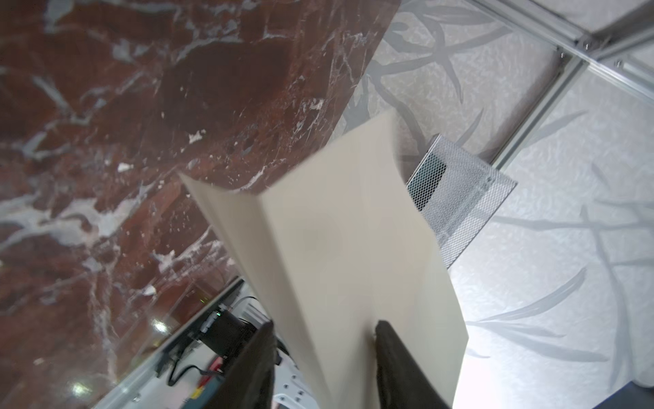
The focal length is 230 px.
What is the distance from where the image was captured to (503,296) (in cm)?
61.1

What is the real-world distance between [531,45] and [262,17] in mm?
622

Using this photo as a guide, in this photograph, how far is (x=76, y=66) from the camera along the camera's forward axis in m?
0.094

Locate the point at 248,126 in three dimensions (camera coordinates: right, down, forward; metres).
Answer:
(-0.075, -0.071, 0.224)

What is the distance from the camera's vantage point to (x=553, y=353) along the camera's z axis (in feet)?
1.993

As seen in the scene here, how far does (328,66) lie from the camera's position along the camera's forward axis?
31.7 centimetres

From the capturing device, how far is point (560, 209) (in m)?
0.543

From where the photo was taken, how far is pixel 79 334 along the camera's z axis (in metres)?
0.177

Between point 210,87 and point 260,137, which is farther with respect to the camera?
point 260,137

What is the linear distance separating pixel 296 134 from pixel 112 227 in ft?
0.812

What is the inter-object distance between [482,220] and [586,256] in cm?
26.0

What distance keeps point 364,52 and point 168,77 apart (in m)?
0.388

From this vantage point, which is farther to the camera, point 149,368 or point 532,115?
point 532,115

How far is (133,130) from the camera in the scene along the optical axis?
0.423ft

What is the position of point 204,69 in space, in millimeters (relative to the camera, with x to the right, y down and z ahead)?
(-78, -81, 147)

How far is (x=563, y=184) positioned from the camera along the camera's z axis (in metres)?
0.532

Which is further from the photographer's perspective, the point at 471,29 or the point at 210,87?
the point at 471,29
